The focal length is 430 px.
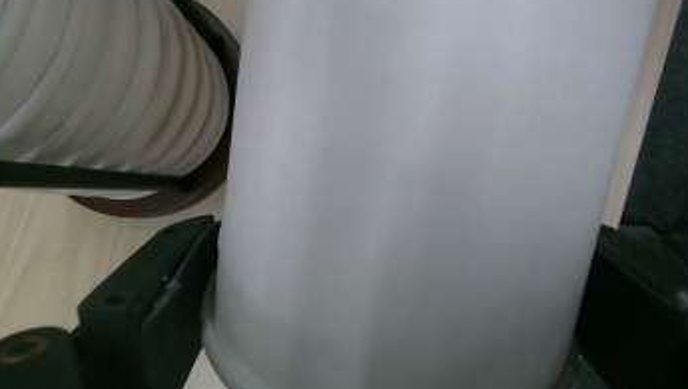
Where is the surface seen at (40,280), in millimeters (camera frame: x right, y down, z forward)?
(-148, 42, 207)

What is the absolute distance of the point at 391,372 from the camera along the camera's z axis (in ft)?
0.199

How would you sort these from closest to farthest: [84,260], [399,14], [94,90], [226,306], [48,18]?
[399,14] < [226,306] < [48,18] < [94,90] < [84,260]

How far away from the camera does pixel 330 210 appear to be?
5.7 cm

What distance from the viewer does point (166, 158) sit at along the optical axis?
0.167 m

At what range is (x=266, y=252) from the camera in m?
0.063

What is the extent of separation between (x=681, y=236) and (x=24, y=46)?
36.1 centimetres

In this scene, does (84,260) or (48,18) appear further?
(84,260)

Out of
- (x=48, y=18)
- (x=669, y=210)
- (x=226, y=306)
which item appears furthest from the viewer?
(x=669, y=210)

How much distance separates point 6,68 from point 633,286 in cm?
12.2

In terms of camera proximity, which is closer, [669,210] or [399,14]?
[399,14]

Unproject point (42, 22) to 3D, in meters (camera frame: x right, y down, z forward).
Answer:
(-0.064, -0.037, 0.093)

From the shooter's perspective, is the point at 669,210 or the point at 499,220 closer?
the point at 499,220

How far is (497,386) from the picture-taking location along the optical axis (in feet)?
0.211

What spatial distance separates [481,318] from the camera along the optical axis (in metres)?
0.060

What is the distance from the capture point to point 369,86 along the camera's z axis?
0.054 meters

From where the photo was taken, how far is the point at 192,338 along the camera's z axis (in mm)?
79

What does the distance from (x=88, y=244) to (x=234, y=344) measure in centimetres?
17.3

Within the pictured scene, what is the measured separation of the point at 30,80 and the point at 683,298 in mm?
128

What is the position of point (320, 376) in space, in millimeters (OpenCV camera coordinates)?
(-4, 27, 63)

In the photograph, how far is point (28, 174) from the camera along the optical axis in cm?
10.6

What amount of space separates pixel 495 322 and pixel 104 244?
20.1cm

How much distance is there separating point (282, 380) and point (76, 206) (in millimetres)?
189
